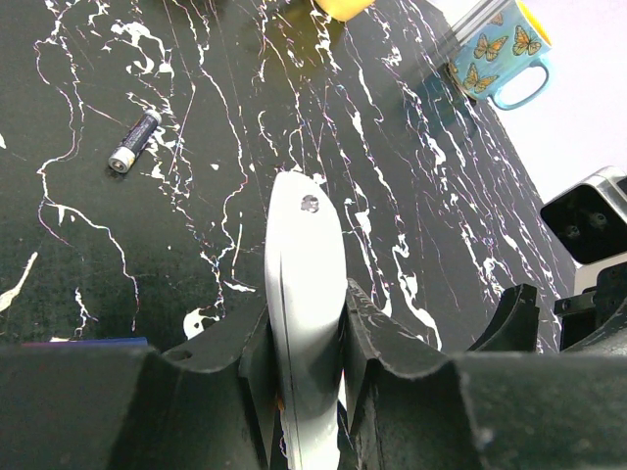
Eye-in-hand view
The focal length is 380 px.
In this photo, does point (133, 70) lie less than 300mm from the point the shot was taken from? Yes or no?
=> Yes
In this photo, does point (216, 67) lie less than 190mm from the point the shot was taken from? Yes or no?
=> No
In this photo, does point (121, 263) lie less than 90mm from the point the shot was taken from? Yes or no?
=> No
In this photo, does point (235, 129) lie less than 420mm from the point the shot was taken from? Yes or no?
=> Yes
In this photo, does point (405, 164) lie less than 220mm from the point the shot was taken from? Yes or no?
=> No
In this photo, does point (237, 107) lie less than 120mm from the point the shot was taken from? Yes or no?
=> No
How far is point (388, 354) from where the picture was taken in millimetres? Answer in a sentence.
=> It's roughly 76mm from the lens.
